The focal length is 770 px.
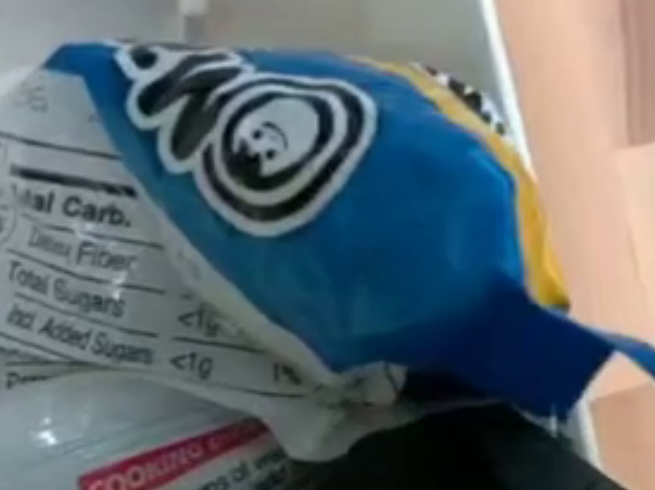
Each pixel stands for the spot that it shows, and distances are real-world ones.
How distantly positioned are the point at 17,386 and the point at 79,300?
0.01 m

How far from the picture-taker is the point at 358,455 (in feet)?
0.26

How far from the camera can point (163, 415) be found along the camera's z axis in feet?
0.30

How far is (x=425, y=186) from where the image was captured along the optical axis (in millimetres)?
83

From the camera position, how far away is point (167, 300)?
0.09 meters

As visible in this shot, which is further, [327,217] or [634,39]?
[634,39]

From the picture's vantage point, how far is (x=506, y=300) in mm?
81

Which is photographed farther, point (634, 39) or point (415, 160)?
point (634, 39)

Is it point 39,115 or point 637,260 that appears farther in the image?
point 637,260

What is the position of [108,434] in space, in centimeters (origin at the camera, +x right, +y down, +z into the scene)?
(-2.5, 2.2, 9.1)

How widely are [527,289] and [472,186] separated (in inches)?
0.49

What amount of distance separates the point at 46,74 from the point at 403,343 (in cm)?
5.4

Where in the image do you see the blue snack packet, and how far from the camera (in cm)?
[317, 224], 8.4 cm

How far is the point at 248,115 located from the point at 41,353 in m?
0.04

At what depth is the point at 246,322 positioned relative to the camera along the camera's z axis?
8.9cm

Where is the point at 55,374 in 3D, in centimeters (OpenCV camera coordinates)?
(-3.3, 1.6, 9.5)

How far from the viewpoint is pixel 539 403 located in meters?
0.08

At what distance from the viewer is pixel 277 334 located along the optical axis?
0.09 meters
